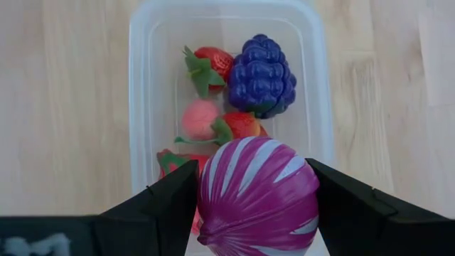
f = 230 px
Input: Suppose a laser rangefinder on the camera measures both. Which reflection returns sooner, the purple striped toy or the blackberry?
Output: the purple striped toy
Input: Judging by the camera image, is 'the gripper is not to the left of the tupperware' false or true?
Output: true
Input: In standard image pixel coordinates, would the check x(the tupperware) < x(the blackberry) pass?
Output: yes
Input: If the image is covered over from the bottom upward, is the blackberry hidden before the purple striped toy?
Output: no
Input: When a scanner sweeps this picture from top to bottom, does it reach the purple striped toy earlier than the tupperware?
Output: no
